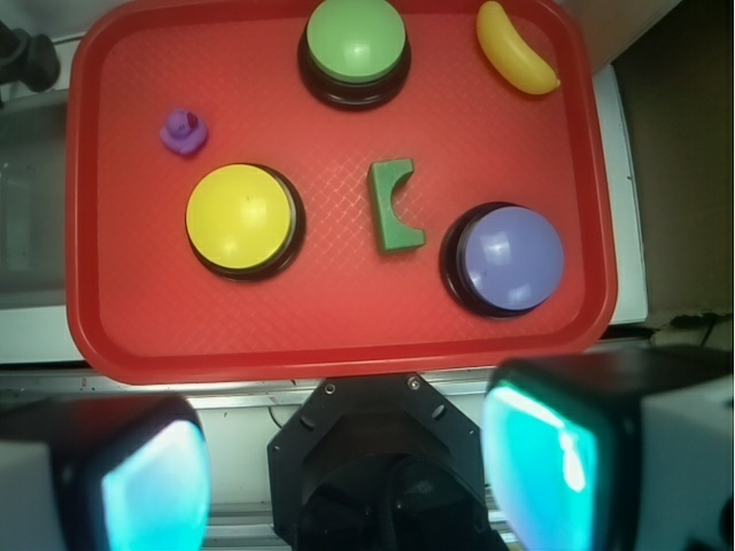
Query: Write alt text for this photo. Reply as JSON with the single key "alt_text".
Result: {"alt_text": "A red tray seen from above, holding three push buttons, a green block, a toy banana and a small purple toy."}
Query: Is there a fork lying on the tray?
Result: No, there is no fork on the tray.
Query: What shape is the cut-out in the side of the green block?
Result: A half circle
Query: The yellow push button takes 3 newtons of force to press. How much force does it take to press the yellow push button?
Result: It takes 3 newtons to press the yellow push button.
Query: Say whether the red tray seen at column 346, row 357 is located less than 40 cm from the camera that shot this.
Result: Yes.
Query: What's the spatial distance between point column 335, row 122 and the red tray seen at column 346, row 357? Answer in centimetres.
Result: 17.7
